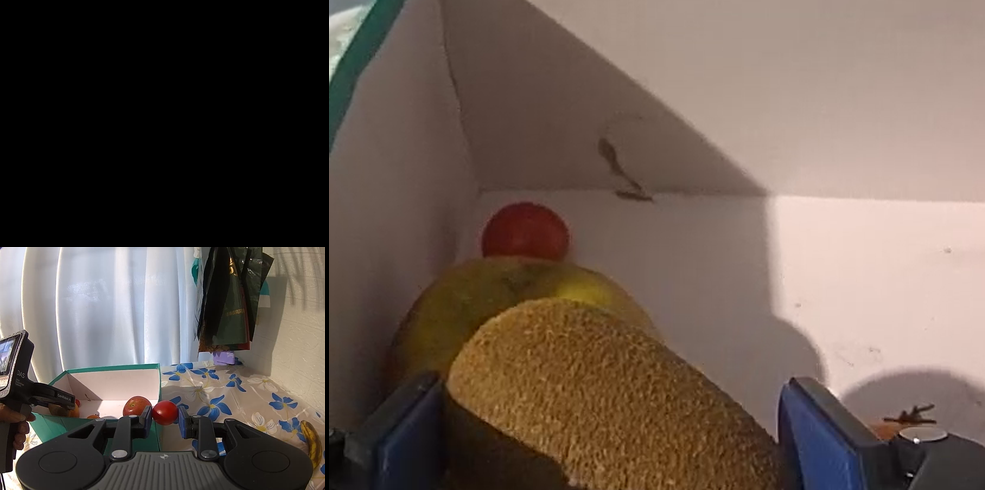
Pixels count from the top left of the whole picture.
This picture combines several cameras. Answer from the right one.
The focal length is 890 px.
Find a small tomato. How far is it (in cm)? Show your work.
Pixel: (526, 235)
Endpoints: (484, 227), (571, 232)
Size in pixels = sqrt((571 - 484)**2 + (232 - 227)**2) = 87 px
True size ~ 2.6 cm
Distance from the camera = focal length * true size / size in pixels = 890 * 2.6 / 87 = 26.6 cm
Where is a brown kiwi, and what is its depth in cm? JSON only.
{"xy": [621, 449], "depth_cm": 12.3}
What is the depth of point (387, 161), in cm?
21.8
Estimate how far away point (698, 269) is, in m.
0.279
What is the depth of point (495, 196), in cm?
30.6
